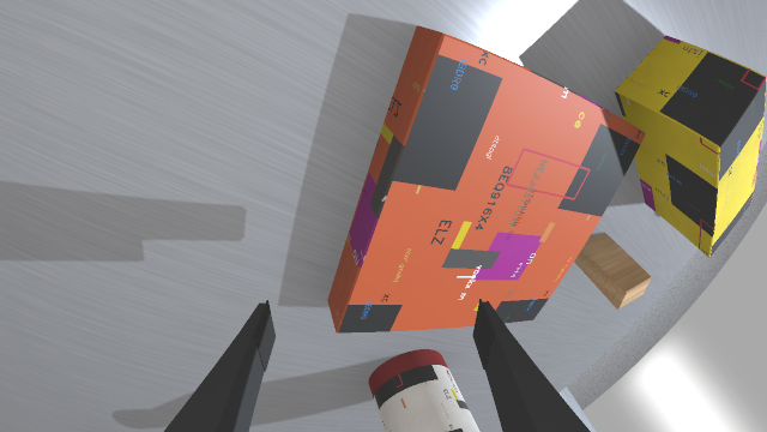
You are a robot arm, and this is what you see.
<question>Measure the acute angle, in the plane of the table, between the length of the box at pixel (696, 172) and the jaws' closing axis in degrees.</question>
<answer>47°</answer>
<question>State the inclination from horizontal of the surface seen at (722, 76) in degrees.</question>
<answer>90°</answer>
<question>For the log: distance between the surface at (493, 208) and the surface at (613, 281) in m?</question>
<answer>0.130 meters</answer>
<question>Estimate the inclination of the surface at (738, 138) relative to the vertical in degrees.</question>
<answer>90°</answer>
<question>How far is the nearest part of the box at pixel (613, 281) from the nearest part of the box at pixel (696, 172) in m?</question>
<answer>0.047 meters</answer>
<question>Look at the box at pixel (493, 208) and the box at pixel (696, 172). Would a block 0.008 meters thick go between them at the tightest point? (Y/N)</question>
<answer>N</answer>
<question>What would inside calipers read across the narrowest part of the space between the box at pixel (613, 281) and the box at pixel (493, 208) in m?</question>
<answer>0.033 meters</answer>
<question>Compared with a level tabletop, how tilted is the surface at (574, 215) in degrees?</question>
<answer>0°</answer>
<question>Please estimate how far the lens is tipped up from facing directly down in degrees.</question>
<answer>39°</answer>
